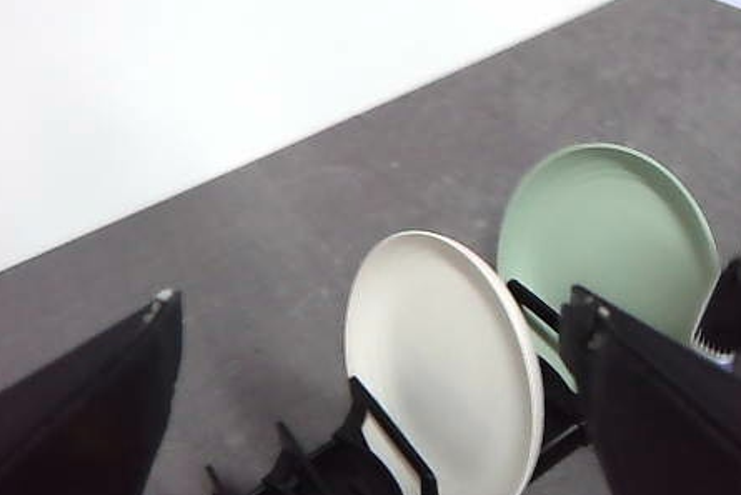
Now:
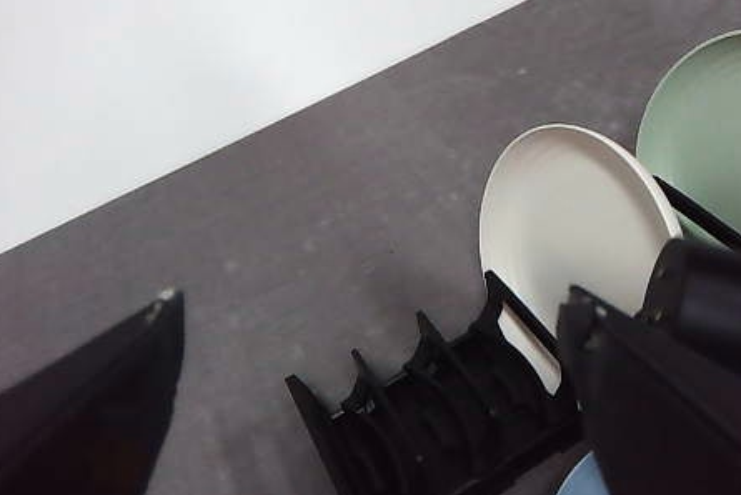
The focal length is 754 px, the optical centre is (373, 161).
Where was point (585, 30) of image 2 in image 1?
[455, 128]
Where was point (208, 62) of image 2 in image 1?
[73, 147]
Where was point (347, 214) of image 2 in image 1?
[213, 310]
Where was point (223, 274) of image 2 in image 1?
hidden
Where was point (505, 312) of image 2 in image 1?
[369, 419]
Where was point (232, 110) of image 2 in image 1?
[96, 197]
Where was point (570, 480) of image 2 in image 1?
out of view
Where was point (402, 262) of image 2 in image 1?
[267, 362]
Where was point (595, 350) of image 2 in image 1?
on the gripper
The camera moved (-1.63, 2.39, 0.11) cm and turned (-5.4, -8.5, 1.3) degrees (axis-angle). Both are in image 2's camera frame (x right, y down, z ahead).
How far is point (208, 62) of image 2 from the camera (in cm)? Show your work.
In image 1: (73, 147)
Lens distortion: small
With the camera's turn undone = (73, 147) rotated by (5.4, 8.5, -1.3) degrees = (194, 83)
Shift in y = 83 - 62 = 21 px
Pixels from centre = 83 - 161 = -78 px
Depth = (focal length * move down - pixels from centre * move ahead) / shift = (754 * 2.39 - (-78) * 0.11) / 21 = (1802.06 - (-8.58)) / 21 = 1810.64 / 21 = 86.2 cm
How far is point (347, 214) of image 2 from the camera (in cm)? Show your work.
In image 1: (213, 310)
Lens distortion: small
With the camera's turn undone = (213, 310) rotated by (5.4, 8.5, -1.3) degrees = (331, 237)
Shift in y = 237 - 214 = 23 px
Pixels from centre = 237 - 161 = 76 px
Depth = (focal length * move down - pixels from centre * move ahead) / shift = (754 * 2.39 - 76 * 0.11) / 23 = (1802.06 - 8.36) / 23 = 1793.7 / 23 = 78.0 cm
